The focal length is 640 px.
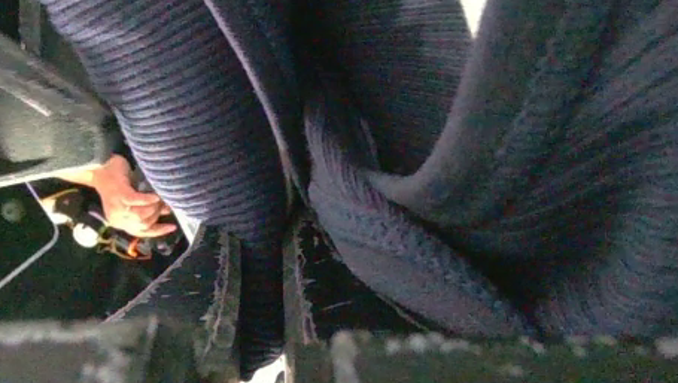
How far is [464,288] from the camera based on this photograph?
0.334 ft

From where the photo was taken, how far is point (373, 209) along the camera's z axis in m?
0.11

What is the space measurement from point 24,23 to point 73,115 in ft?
0.30

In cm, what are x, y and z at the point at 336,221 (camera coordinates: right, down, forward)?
(-0.1, 0.5, 11.5)

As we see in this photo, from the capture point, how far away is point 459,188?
0.09 m

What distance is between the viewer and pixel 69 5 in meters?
0.10

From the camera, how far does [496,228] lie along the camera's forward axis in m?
0.10

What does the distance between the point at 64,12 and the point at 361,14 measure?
0.170 ft

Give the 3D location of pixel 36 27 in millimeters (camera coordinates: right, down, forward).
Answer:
(-93, -50, 184)

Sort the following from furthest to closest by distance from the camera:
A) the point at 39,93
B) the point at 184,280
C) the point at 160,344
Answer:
the point at 39,93, the point at 184,280, the point at 160,344

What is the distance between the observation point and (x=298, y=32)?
0.12m

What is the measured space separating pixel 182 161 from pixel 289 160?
0.02m

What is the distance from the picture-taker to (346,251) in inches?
4.55

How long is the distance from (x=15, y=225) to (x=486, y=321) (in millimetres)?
201

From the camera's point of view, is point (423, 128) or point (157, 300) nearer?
point (157, 300)

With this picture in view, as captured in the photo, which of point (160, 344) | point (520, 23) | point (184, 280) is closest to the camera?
point (160, 344)

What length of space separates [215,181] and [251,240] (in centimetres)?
1.3

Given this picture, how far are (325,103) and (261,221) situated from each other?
2.5cm

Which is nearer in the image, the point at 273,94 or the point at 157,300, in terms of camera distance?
the point at 157,300

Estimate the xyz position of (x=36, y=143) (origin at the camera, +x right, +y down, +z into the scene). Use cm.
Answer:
(-6.2, -1.0, 12.5)

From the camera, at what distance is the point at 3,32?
0.605 feet

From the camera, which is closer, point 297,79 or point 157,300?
point 157,300

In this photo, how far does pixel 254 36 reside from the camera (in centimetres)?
10.7
